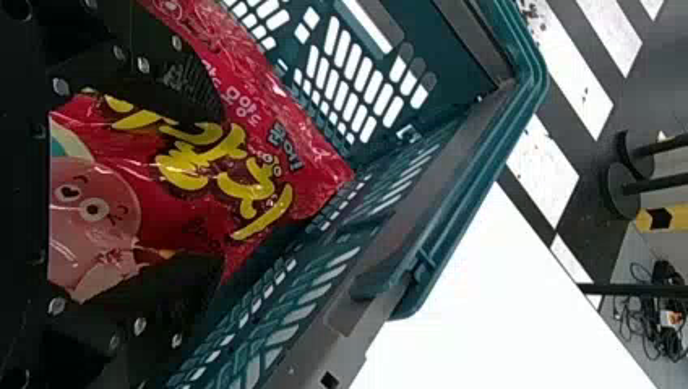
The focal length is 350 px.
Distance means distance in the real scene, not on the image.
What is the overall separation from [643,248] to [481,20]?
2.563 m

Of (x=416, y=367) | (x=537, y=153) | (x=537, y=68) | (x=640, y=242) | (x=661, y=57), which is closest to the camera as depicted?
(x=537, y=68)

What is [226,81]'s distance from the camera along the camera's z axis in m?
0.220

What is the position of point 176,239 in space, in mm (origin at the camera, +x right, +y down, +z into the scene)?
(-96, 26, 200)

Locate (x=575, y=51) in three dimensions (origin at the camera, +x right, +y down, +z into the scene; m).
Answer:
(1.407, -0.867, 2.123)

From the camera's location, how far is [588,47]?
2220 millimetres

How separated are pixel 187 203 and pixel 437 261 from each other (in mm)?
145

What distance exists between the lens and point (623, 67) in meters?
2.417

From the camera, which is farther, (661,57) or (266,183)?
(661,57)

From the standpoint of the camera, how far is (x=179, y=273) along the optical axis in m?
0.167

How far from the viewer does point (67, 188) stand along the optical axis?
6.76 inches

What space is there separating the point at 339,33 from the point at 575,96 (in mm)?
2263

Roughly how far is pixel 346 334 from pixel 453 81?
0.569 ft

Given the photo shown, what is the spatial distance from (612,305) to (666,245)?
0.661m

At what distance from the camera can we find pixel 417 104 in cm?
25.2

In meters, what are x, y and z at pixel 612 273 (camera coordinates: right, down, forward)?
(1.437, 0.431, 1.867)

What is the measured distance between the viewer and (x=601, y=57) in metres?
2.285

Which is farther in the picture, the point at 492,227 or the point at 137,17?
the point at 492,227

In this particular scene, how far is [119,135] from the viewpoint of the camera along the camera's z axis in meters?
0.186

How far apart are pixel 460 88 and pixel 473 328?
0.695ft

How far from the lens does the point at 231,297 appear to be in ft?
0.768

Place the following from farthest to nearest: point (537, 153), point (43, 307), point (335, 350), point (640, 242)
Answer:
point (640, 242)
point (537, 153)
point (335, 350)
point (43, 307)
